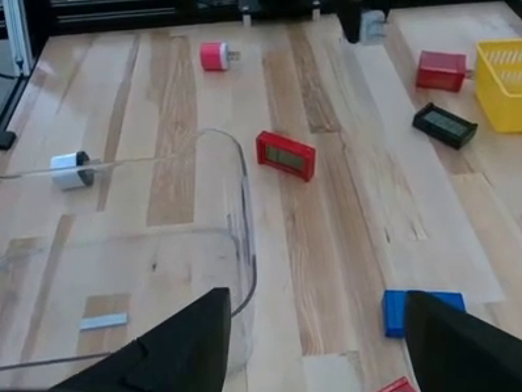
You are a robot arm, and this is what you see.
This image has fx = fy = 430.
how wide the red charger block at column 442, row 72 is? Answer in meters. Leave out the unit.
0.06

How far is the blue block at column 392, row 296 away from the red charger block at column 442, row 72? Answer in meters. Leave out the unit.
0.33

how far away is the blue block at column 392, row 296 from the camera in this shot
Answer in meters. Leave out the unit.
0.34

